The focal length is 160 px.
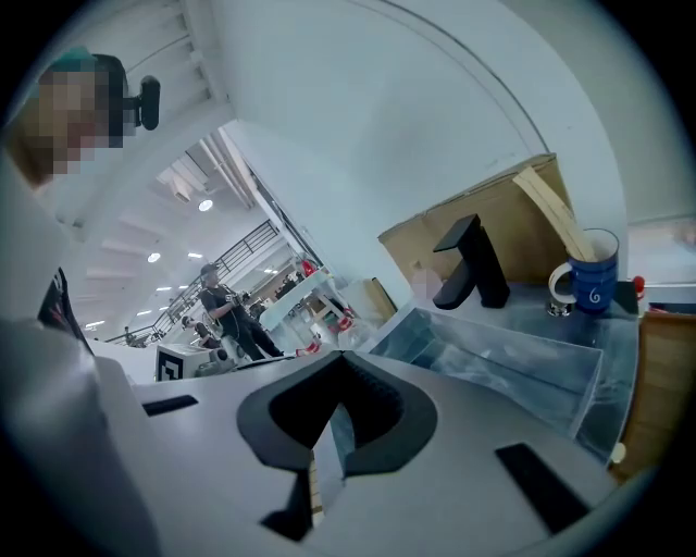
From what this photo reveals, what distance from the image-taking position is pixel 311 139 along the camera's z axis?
1.973ft

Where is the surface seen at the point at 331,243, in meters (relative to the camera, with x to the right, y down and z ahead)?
(-0.138, -0.274, 1.427)

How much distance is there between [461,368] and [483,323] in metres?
0.158

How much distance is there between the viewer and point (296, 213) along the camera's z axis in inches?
71.11

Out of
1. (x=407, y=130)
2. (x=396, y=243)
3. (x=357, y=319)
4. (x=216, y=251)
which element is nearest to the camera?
(x=407, y=130)

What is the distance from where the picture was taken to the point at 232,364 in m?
0.197

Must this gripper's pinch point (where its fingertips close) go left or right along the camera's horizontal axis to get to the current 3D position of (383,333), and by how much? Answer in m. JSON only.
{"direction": "right", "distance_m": 0.110}

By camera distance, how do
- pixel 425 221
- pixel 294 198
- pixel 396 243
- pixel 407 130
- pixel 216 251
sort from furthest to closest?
1. pixel 216 251
2. pixel 294 198
3. pixel 396 243
4. pixel 425 221
5. pixel 407 130

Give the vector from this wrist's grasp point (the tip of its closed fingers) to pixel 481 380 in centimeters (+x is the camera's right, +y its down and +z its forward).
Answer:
(29.6, 17.6, 15.1)

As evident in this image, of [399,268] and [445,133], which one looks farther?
[399,268]

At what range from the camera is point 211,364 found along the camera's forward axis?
16.6 centimetres

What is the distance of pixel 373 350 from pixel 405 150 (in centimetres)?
52.1

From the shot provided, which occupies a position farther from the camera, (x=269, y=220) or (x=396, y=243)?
(x=269, y=220)

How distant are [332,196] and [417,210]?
53.9 cm

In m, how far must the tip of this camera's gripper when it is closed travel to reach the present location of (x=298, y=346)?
1.363

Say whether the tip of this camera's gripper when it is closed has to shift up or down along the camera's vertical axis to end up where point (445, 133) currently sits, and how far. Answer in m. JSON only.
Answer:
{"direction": "up", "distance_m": 0.330}

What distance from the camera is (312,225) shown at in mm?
1572

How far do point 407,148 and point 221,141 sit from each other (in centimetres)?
555.7

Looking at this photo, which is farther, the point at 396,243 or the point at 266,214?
the point at 266,214

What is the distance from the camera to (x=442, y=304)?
0.205 meters

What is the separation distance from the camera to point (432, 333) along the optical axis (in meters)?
0.458

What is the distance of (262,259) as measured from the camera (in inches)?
233.63

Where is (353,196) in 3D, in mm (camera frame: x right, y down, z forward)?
(31, -336, 669)

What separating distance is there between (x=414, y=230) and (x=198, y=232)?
6.924 metres

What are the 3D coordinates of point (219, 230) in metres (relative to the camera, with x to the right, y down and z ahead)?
(-4.721, -1.629, 5.071)

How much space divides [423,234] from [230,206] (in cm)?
681.0

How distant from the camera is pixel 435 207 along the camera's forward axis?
35.6 centimetres
